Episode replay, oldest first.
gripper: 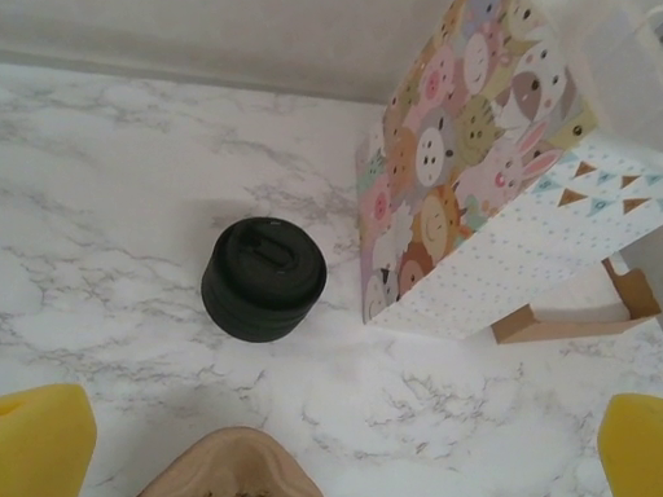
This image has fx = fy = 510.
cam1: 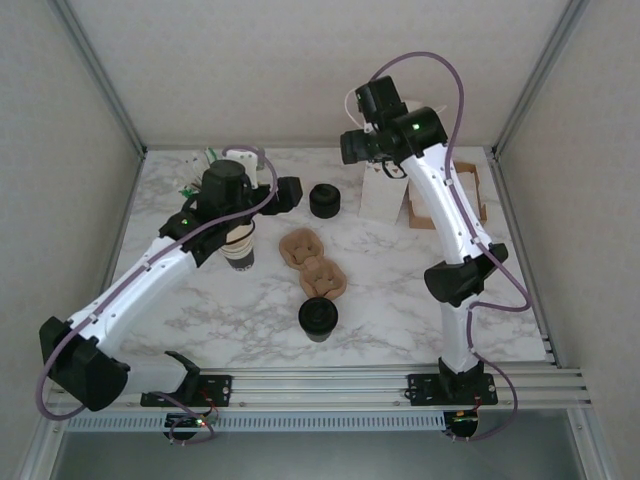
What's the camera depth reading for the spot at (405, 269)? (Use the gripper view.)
409 mm.
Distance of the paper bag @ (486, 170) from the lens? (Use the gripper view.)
328 mm.
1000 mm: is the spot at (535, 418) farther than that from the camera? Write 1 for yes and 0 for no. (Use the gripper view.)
0
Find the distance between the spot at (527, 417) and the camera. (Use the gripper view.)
480 mm.
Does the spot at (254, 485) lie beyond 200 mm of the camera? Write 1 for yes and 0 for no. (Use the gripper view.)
1
